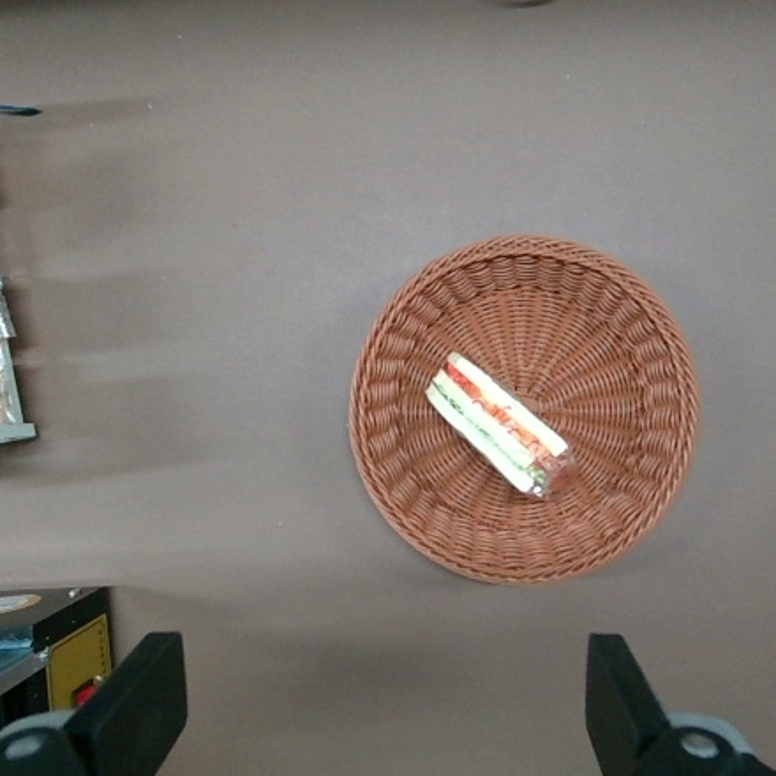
* **forward TCP travel left to the sandwich at (494, 425) (cm):** 40.1
* **the sandwich at (494, 425) L/R of the gripper:** right
